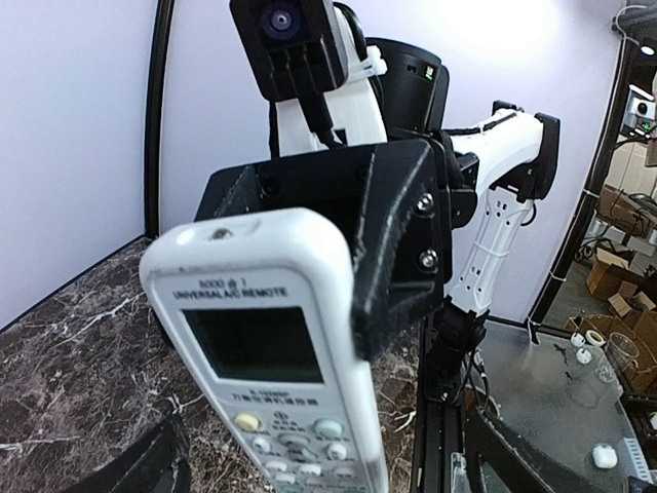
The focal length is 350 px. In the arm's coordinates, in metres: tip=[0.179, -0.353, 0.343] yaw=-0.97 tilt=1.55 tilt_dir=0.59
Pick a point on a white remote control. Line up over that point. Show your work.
White remote control: pixel (249, 292)
Where the gripper would land: (328, 434)
Error right in the picture: about -0.024 m
Error up in the picture: about -0.005 m (measured in the arm's xy plane; from this camera angle, the point appears above the landing spot)
Picture right, in the arm's axes = (cos(yaw), sin(yaw)) = (cos(-0.97), sin(-0.97)) = (0.565, -0.825)
Picture up, in the arm's axes = (-sin(yaw), cos(yaw)) = (0.825, 0.565)
Move = error right * picture right + error up * picture up = -0.024 * (0.565, -0.825) + (-0.005) * (0.825, 0.565) = (-0.018, 0.017) m
Goal = tip + move = (0.179, -0.353) + (-0.018, 0.017) = (0.161, -0.336) m
Distance to move = sqrt((-0.018)^2 + 0.017^2) = 0.025 m
Lined up before moving (within 0.02 m)? 0.025 >= 0.02, so no
